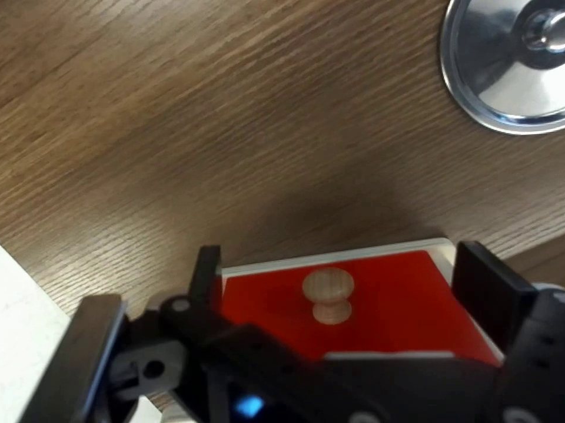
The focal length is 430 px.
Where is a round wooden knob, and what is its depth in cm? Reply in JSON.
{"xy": [328, 282], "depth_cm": 19.6}
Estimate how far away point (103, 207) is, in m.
0.247
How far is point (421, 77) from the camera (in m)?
0.205
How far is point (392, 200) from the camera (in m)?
0.234
